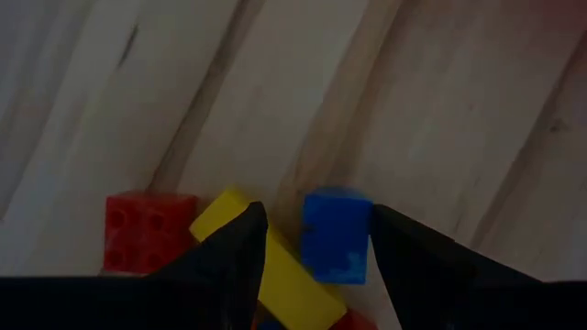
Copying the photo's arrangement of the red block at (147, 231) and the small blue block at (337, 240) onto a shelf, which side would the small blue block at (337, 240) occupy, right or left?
Right.
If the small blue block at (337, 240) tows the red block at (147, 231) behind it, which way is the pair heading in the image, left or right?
Right.
